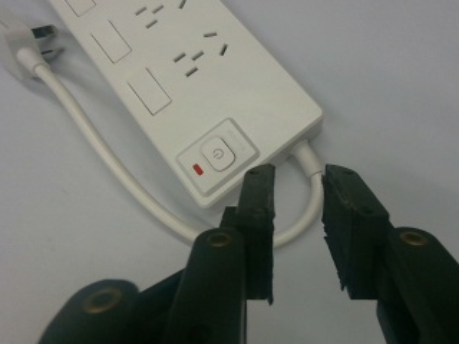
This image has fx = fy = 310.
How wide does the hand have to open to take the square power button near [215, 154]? 13 mm
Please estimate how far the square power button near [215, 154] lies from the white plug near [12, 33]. 144 mm
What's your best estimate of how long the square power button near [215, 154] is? 19 mm
